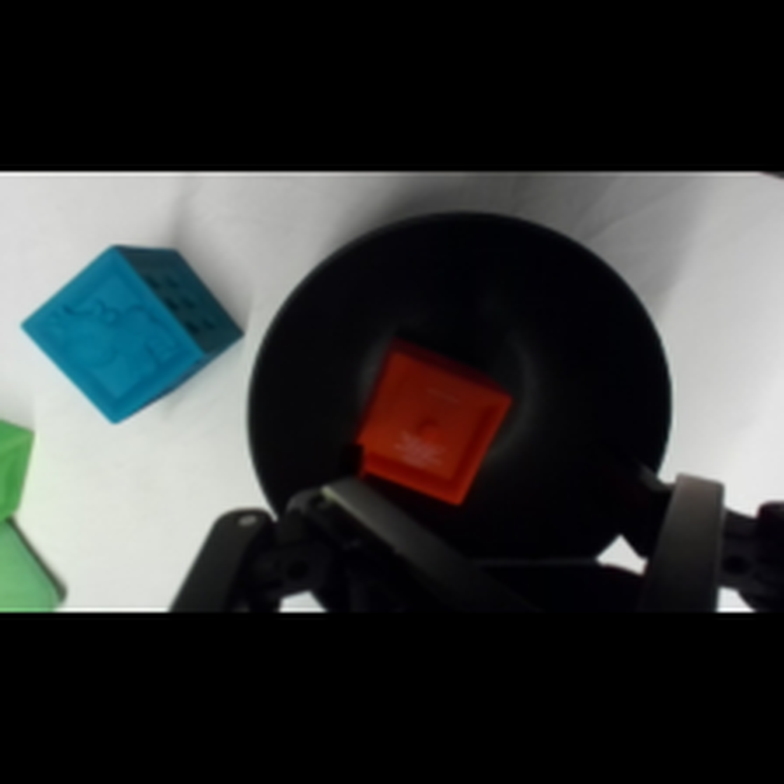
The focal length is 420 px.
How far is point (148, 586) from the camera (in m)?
0.27
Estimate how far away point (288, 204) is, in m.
0.21
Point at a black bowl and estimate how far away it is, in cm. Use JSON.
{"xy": [551, 306], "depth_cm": 20.3}
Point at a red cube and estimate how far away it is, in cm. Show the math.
Pixel: (432, 425)
Opposite edges: (371, 403), (484, 450)
Size in pixels = √((484 − 371)² + (450 − 403)²) = 122 px
Actual size ≈ 5.7 cm
Distance from the camera = focal length × actual size / size in pixels = 420 × 5.7 / 122 = 19.6 cm
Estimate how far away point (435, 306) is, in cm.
22.2
